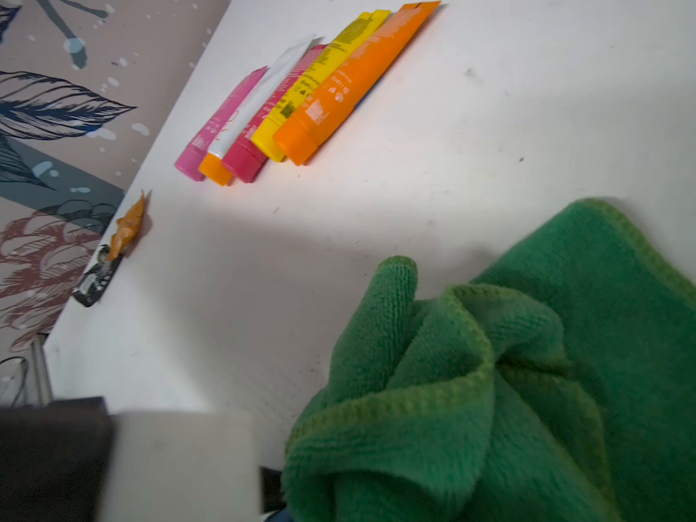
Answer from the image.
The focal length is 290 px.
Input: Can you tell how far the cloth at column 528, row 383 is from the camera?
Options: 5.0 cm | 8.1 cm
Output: 8.1 cm
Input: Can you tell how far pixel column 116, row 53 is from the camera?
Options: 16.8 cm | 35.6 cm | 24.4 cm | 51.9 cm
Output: 51.9 cm
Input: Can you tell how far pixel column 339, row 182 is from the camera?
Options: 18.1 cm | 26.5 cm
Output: 18.1 cm
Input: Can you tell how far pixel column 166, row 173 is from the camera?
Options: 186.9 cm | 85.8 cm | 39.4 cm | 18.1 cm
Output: 39.4 cm
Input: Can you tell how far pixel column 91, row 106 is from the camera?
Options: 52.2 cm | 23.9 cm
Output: 52.2 cm
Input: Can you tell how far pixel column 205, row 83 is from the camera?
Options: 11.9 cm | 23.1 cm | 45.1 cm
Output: 45.1 cm
